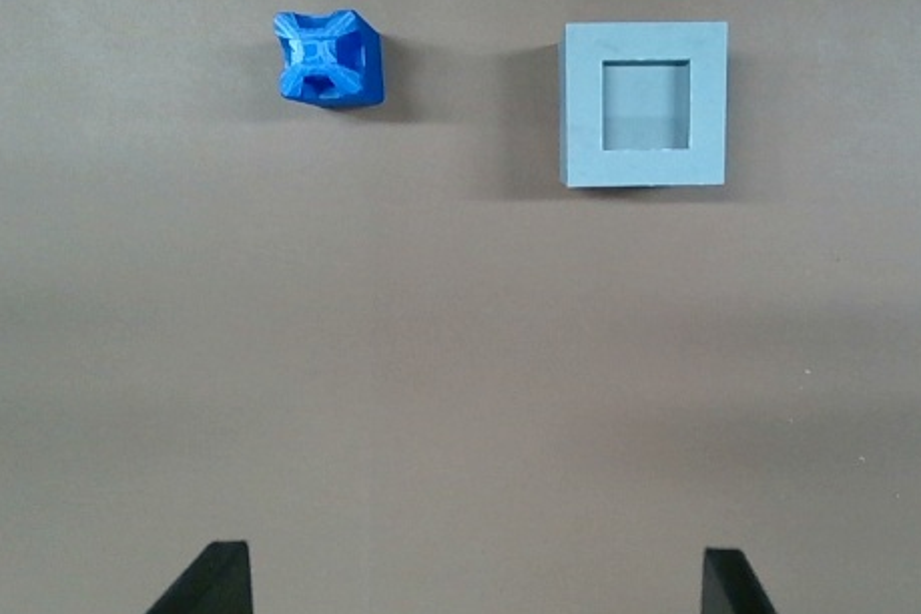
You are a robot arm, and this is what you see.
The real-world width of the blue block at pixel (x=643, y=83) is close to 9.3 cm.
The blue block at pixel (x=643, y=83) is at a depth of 44.0 cm.
